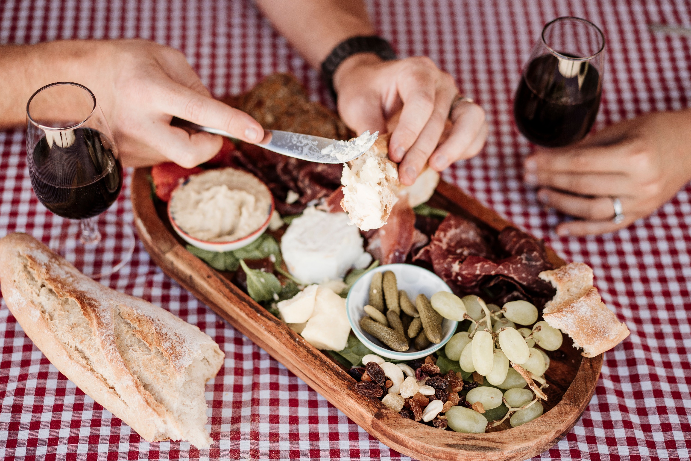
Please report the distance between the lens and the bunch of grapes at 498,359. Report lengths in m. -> 0.599
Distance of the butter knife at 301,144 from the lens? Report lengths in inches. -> 25.3
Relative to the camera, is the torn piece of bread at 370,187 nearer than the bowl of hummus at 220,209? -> Yes.
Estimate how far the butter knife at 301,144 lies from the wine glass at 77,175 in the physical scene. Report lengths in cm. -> 17.4
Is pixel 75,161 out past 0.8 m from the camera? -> No.
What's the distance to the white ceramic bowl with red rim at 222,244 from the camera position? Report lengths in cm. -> 67.9
